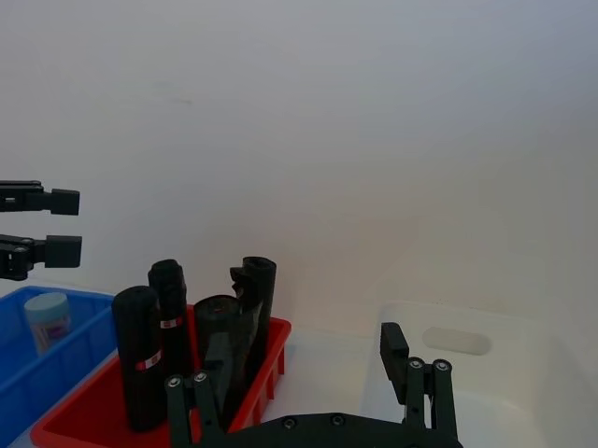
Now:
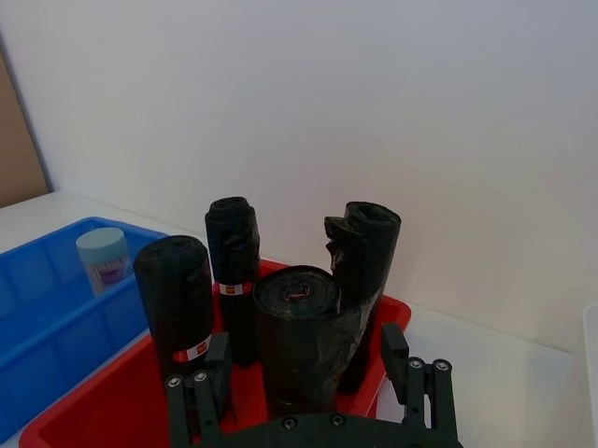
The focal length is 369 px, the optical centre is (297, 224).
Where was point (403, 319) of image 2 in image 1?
[285, 331]
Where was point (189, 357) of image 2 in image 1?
[146, 366]
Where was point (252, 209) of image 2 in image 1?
[180, 267]
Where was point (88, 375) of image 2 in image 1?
[46, 411]
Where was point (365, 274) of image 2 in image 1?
[257, 301]
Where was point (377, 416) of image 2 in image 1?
[275, 399]
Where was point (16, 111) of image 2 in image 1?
out of view
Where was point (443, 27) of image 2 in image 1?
[294, 148]
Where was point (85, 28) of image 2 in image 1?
[17, 128]
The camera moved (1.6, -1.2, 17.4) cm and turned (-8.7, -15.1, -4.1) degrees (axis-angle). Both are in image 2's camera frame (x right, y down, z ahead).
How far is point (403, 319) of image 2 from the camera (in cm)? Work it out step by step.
Same point in image 1: (285, 331)
Lens distortion: small
With the camera's turn undone = (285, 331) rotated by (8.7, 15.1, 4.1) degrees = (377, 276)
Disparity in y = 276 - 319 = -43 px
Pixels from centre = 276 - 224 = 52 px
Depth = (focal length * move down - pixels from centre * move ahead) / disparity = (369 * (-1.2) - 52 * 17.4) / (-43) = (-442.8 - 904.8) / (-43) = -1347.6 / (-43) = 31.3 cm
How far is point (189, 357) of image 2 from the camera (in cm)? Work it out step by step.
Same point in image 1: (146, 366)
Lens distortion: small
With the camera's turn undone = (146, 366) rotated by (8.7, 15.1, 4.1) degrees = (248, 291)
Disparity in y = 291 - 357 = -66 px
Pixels from centre = 291 - 224 = 67 px
Depth = (focal length * move down - pixels from centre * move ahead) / disparity = (369 * (-1.2) - 67 * 17.4) / (-66) = (-442.8 - 1165.8) / (-66) = -1608.6 / (-66) = 24.4 cm
